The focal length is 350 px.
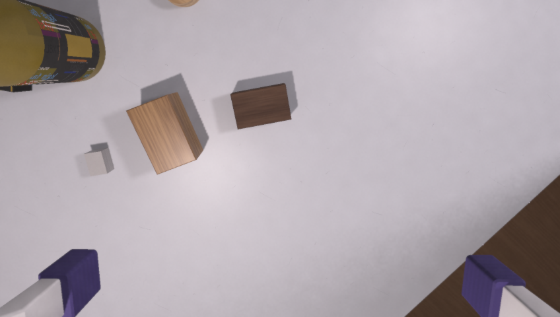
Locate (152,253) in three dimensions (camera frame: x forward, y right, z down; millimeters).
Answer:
(440, -159, 119)

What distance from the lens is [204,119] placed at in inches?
15.87

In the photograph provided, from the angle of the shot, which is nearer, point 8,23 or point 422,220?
point 8,23

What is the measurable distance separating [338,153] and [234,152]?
124 mm

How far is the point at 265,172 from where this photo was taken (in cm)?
42.2

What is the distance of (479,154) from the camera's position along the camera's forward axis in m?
0.430

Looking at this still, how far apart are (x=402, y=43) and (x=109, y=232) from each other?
40.9 centimetres

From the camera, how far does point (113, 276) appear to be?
0.444m

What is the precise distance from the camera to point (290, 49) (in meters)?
0.390

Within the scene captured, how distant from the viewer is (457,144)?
42.6 centimetres

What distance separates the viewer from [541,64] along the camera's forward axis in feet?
1.339

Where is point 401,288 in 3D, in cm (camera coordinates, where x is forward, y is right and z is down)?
(47.0, 16.2, 17.3)

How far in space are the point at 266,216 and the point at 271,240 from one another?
0.032m

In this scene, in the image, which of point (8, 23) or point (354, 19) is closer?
point (8, 23)

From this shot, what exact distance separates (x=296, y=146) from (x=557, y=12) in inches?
12.86

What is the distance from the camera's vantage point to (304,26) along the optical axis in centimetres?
38.5
